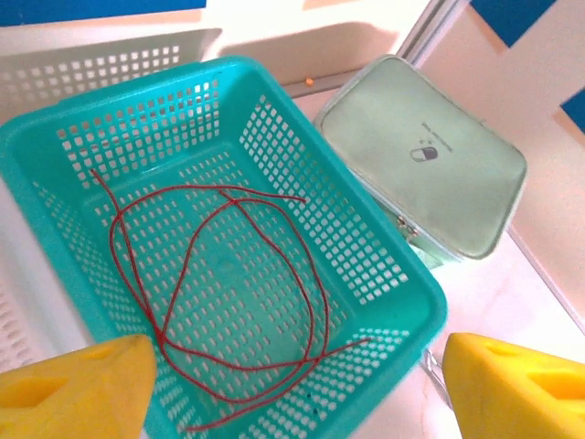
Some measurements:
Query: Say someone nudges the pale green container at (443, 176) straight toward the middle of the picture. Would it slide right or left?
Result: Left.
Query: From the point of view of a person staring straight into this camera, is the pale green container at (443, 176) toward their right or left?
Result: Left.
